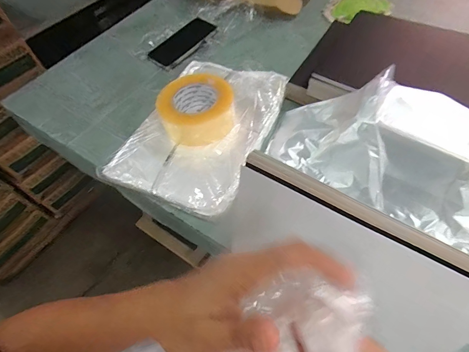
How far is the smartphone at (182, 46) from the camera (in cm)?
68.0
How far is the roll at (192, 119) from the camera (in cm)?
51.0
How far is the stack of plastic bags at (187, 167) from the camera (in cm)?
52.5
